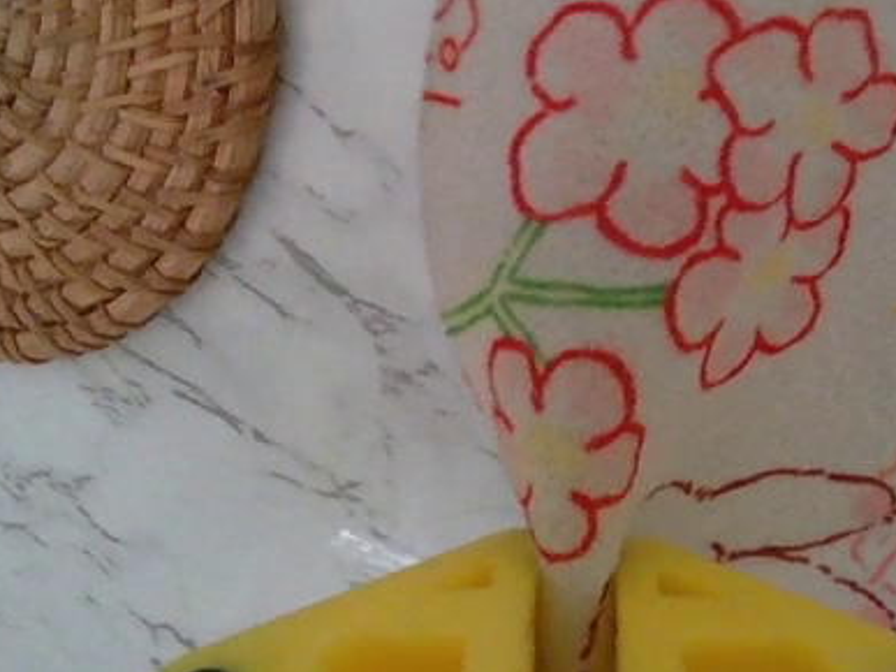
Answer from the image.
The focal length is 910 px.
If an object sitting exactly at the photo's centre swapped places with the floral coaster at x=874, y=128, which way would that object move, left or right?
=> right
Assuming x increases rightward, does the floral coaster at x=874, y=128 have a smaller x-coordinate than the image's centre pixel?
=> no
